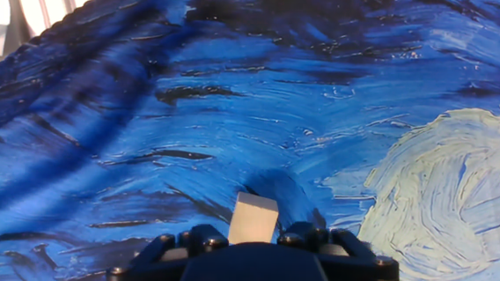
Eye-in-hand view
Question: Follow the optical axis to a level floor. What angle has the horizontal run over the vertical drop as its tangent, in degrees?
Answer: 7°

